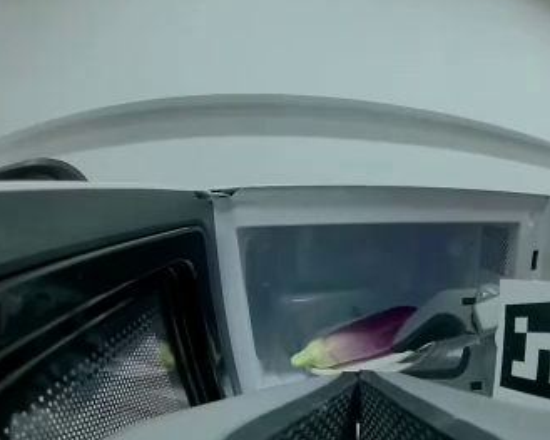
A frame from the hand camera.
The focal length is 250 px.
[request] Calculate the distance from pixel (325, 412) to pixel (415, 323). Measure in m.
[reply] about 0.176 m
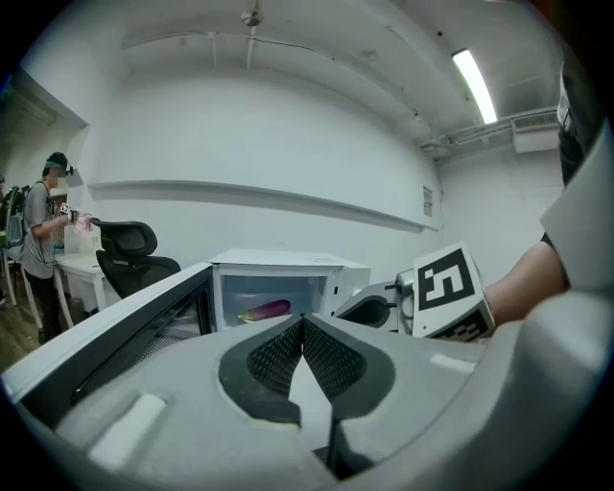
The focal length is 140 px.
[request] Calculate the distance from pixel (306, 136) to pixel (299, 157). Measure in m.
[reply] about 0.280 m
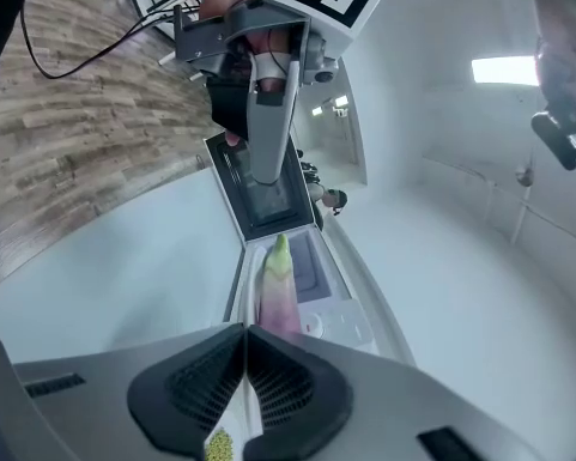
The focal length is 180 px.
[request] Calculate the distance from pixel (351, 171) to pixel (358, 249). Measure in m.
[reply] about 2.168 m
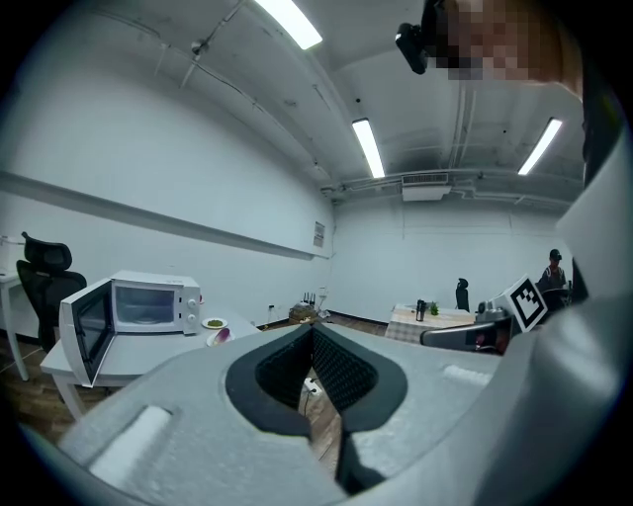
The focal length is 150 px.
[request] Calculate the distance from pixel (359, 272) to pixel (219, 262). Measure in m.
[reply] about 2.905 m
